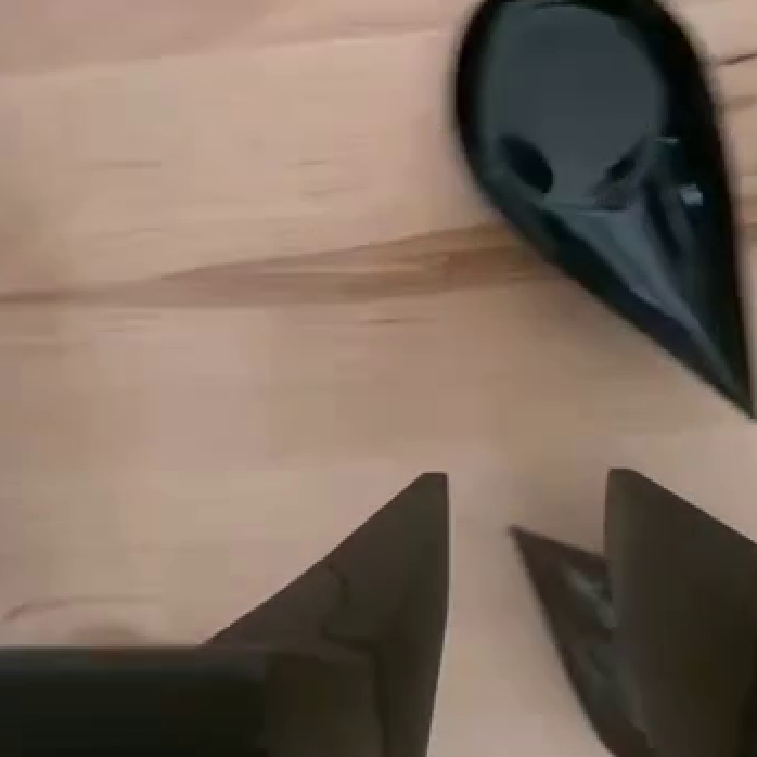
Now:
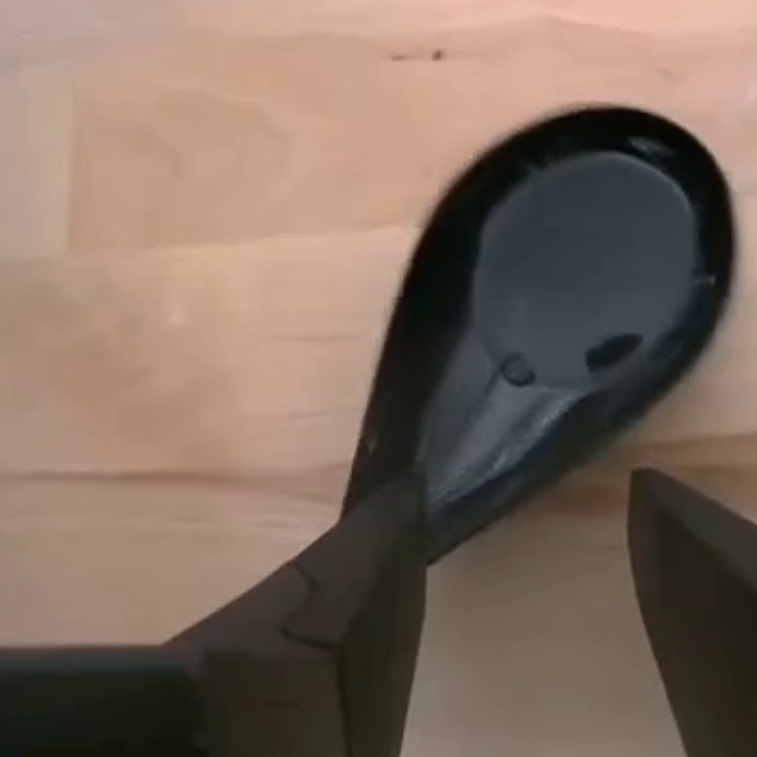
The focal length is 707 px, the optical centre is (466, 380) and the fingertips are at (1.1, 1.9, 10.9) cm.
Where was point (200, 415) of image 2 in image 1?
[28, 241]
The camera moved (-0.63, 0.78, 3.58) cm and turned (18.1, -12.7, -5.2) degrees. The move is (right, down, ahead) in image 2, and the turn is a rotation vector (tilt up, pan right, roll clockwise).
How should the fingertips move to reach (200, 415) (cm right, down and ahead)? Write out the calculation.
In image 1: (28, 241)
Lens distortion: small, but the parallax is too slight for a reliable depth
Depth by eye ≈ 14.2 cm
Right of the camera = (x - centre x) · depth / focal length = (200 - 466) · 14.2 / 707 = -5.3 cm
Down from the camera = (y - centre y) · depth / focal length = (415 - 380) · 14.2 / 707 = 0.7 cm
Offset = (right, down, depth) - fingertips = (-5.3, 0.7, 14.2) - (1.1, 1.9, 10.9) = (-6.4, -1.2, 3.3) cm
Would closing now pinch that exact spot? no
